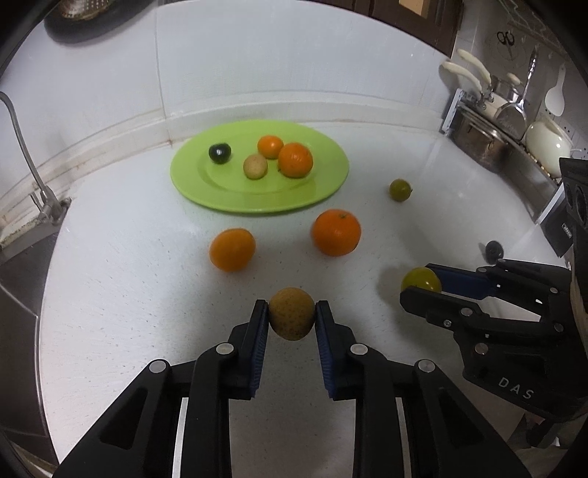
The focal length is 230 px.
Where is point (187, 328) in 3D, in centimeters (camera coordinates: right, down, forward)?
(-7.5, 5.8, 14.3)

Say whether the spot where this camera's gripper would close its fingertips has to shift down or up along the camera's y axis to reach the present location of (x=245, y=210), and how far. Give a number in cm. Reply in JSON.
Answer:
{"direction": "up", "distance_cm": 6.8}

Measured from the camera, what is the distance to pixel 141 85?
21.6 centimetres

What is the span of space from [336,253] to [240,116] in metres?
0.30

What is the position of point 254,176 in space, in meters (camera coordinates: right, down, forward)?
(-0.039, -0.079, 0.235)

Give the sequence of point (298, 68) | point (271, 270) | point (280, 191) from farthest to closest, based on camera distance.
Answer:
point (298, 68) > point (280, 191) > point (271, 270)

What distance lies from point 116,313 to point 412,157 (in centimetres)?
47.4

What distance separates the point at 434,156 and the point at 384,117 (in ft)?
0.48

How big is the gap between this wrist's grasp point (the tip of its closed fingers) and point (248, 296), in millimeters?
46

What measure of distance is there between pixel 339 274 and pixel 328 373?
0.371 feet

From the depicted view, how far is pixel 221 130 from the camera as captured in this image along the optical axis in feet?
0.97

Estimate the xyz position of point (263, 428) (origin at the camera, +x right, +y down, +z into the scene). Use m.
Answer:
(-0.017, 0.113, 0.108)

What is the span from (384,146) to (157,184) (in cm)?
36.7

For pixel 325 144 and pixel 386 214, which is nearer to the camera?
pixel 386 214

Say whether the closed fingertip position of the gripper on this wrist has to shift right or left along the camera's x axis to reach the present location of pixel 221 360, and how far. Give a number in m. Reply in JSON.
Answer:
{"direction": "left", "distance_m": 0.025}

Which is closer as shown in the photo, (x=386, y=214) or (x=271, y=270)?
(x=271, y=270)

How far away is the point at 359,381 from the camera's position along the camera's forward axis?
0.07 m

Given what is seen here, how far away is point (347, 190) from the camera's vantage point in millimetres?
254

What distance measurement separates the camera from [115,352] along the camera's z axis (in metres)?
0.12

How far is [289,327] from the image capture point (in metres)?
0.11

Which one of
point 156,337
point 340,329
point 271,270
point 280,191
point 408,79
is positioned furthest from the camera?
point 408,79

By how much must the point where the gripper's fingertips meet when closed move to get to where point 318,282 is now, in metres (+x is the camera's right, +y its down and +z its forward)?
(0.022, -0.008, 0.046)

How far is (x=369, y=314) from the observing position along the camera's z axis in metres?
0.16

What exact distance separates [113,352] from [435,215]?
0.37m

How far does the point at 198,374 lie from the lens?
64mm

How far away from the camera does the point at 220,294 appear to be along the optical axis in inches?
6.43
